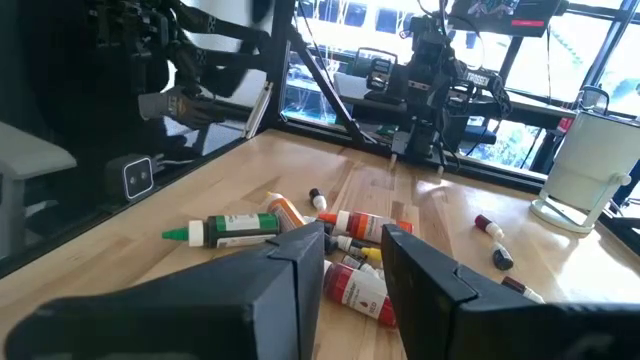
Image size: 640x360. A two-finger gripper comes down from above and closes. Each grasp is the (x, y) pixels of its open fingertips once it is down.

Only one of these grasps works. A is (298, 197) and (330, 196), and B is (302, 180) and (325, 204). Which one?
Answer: A

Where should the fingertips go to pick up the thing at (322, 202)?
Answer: [[303, 201], [329, 202]]

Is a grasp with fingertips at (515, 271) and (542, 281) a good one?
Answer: No

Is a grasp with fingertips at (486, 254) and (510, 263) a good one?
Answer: Yes

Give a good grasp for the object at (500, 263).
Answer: [[487, 240], [508, 279]]

